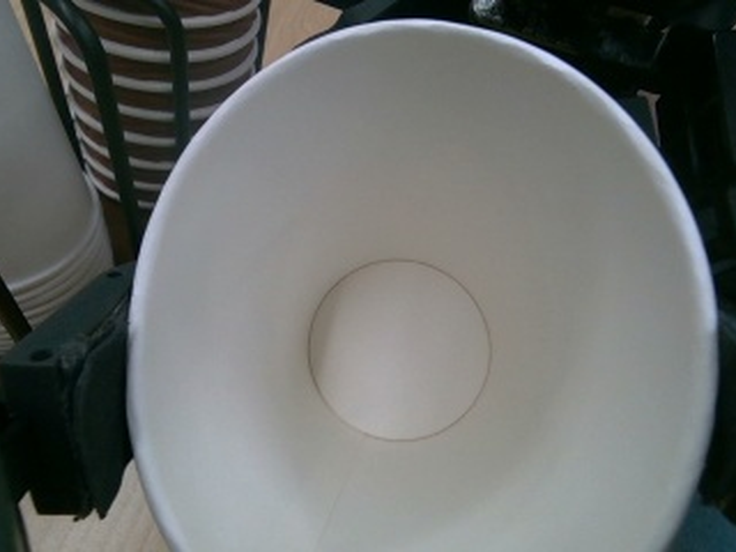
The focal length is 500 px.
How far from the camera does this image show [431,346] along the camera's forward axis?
13.2cm

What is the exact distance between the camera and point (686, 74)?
0.131m

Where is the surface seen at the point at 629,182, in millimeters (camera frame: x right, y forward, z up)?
(37, 73, 13)

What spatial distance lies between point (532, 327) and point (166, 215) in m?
0.072

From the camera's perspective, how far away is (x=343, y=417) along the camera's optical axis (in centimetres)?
13.2

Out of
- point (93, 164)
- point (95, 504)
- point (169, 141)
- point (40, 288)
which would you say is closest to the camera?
point (95, 504)

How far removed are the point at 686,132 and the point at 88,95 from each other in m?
0.217

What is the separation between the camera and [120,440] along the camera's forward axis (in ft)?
0.230

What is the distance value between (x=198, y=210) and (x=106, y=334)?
0.080ft

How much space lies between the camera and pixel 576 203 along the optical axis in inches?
3.29

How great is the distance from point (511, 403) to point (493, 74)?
0.065 metres

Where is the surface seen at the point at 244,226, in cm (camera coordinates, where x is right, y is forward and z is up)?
(-2.3, 9.1, 0.9)

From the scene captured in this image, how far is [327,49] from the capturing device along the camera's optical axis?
7.6 centimetres

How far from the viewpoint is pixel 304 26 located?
1.332ft

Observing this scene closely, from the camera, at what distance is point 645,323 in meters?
0.076

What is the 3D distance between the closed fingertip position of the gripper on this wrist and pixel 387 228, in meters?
0.015

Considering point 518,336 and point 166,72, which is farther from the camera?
point 166,72

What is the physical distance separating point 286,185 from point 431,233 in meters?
0.039

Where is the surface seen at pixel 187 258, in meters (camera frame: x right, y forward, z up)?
(-0.030, 0.080, 0.003)

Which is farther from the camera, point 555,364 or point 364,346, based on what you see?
point 364,346

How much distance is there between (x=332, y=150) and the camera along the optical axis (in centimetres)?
9.2

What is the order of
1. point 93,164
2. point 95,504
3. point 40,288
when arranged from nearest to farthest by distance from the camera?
point 95,504, point 40,288, point 93,164

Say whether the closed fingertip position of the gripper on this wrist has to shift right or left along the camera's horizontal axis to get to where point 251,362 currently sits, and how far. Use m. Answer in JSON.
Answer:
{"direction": "left", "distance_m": 0.026}

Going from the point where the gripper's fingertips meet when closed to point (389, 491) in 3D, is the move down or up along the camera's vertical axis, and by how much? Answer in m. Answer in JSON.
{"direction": "down", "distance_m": 0.042}

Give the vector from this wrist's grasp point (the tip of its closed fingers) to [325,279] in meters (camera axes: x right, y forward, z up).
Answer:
(-0.013, 0.019, 0.001)

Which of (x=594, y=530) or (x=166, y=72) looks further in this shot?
(x=166, y=72)
